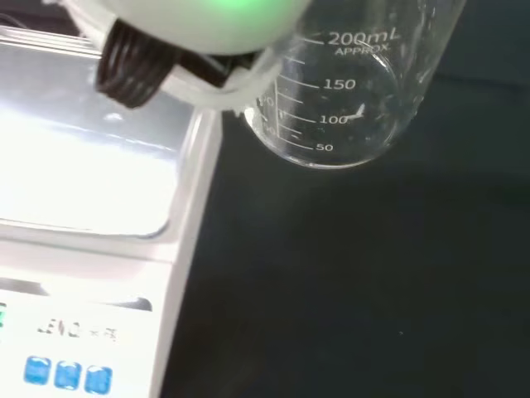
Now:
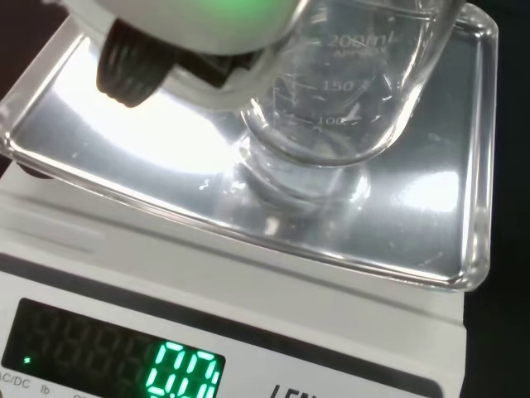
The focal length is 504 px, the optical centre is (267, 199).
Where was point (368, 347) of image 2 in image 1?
[99, 284]
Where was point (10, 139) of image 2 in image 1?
out of view
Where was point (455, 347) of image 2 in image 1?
[160, 276]
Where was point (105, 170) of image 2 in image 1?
out of view
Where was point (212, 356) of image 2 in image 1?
out of view
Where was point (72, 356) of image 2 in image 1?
out of view
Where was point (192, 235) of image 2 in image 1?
out of view
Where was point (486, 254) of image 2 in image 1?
[168, 212]
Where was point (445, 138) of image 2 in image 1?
[165, 147]
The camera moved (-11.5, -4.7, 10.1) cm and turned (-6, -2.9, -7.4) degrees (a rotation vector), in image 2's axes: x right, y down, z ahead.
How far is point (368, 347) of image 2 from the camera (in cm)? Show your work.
Match in image 1: (99, 284)
Lens distortion: small
Without the rotation = (99, 284) rotated by (6, 2.9, 7.4) degrees = (122, 210)
Disparity in x = 122 − 368 = -246 px
Pixels from centre = 122 − 267 = -145 px
Depth = (focal length × move right − pixels from centre × move ahead) / disparity = (504 × (-11.5) − (-145) × 10.1) / (-246) = (-5796 − (-1464.5)) / (-246) = -4331.5 / (-246) = 17.6 cm
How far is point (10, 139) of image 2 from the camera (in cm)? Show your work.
Match in image 1: out of view, so can't triangulate
Depth ≈ 18.5 cm
